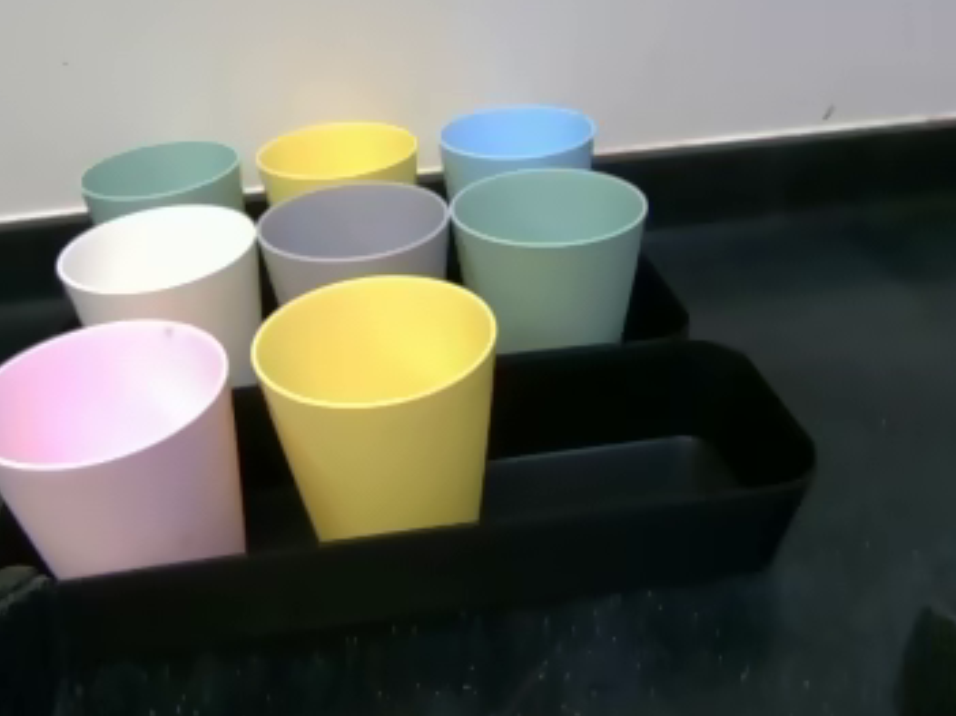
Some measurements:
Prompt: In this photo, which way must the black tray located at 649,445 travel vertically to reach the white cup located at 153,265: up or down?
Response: up

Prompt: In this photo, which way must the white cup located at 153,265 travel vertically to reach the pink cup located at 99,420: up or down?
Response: down

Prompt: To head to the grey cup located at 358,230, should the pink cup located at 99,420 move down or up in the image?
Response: up

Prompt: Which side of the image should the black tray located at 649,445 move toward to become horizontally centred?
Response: left

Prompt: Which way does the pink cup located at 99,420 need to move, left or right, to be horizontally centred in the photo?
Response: right

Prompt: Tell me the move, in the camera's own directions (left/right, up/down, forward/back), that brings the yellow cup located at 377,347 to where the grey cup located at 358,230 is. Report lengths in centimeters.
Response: 1.3cm to the left / 5.3cm up / 7.4cm forward

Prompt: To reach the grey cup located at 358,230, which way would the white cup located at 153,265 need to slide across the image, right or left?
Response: right

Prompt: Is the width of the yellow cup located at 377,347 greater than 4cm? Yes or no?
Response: yes

